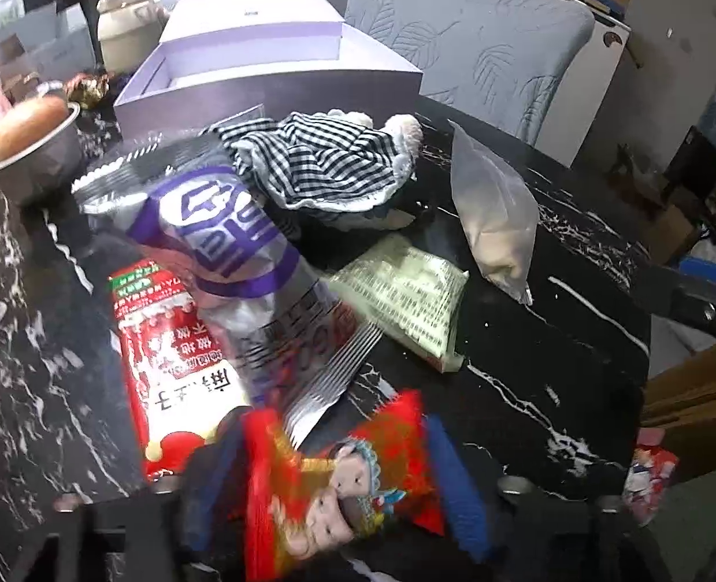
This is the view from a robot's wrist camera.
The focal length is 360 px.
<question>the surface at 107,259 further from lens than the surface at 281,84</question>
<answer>no</answer>
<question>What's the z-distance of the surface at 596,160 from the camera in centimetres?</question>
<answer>It's 191.8 cm away.</answer>
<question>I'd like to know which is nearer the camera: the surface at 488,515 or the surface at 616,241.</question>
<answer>The surface at 488,515 is the nearer one.</answer>
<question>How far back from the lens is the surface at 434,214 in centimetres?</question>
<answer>Looks like 21.0 cm.</answer>
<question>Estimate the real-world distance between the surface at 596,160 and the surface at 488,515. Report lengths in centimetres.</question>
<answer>264.3 cm or so.</answer>
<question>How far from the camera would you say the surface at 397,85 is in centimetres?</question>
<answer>The camera is 23.0 cm from the surface at 397,85.</answer>
